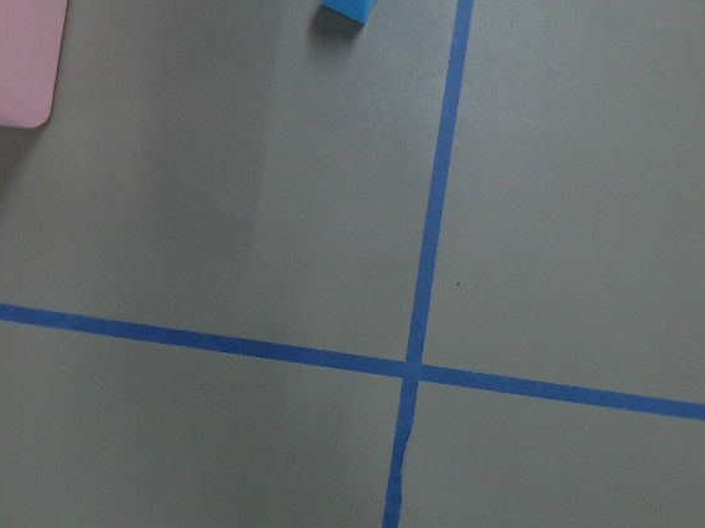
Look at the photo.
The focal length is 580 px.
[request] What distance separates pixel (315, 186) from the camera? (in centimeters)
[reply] Roughly 36.0 centimeters.
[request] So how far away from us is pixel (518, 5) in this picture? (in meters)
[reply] Around 0.369 meters.
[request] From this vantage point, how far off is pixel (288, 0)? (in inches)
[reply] Roughly 14.4 inches from the viewpoint.
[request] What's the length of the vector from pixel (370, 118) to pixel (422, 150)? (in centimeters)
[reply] I'd say 3.8 centimeters.
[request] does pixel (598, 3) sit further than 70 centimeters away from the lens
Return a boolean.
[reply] False
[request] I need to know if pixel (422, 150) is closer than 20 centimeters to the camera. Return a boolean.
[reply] False
